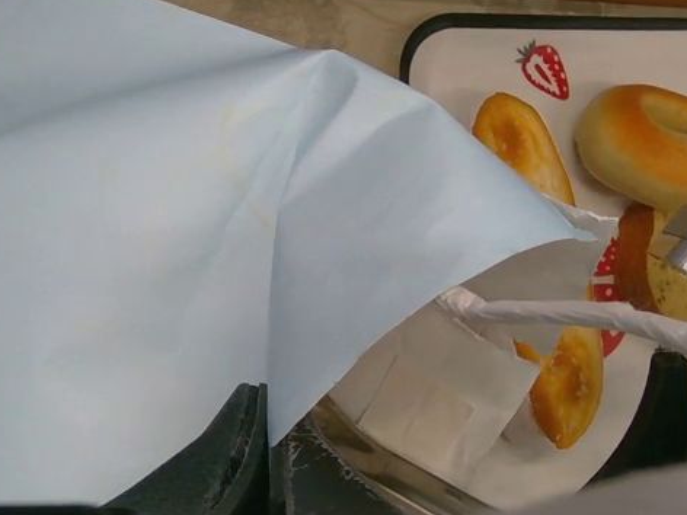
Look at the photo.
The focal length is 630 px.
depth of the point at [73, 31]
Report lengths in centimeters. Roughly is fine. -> It's about 31 centimeters away.
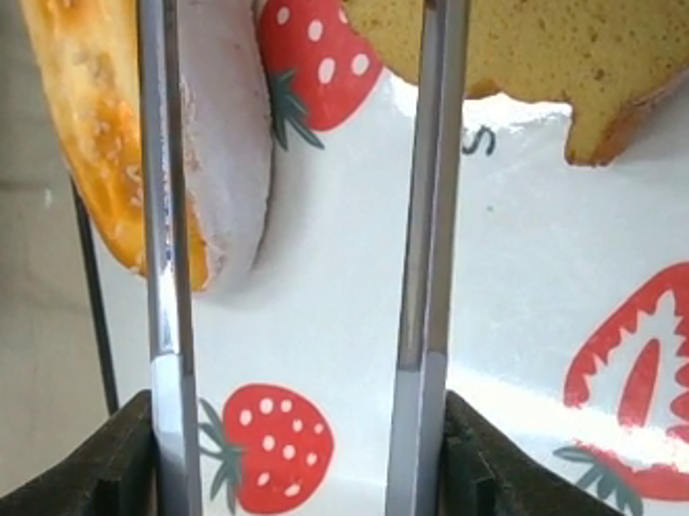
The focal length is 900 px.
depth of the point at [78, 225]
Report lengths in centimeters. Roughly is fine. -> It's about 33 centimeters away.
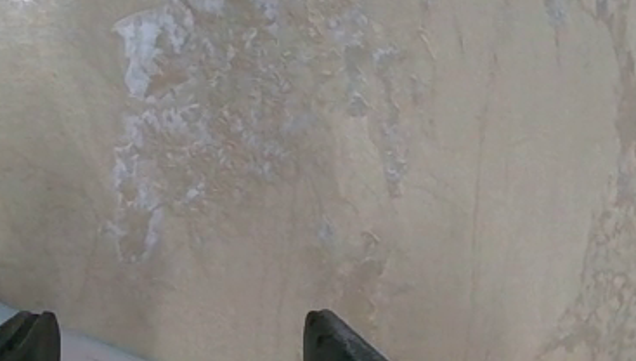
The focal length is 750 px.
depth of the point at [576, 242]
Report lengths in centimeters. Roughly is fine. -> It's about 36 centimeters away.
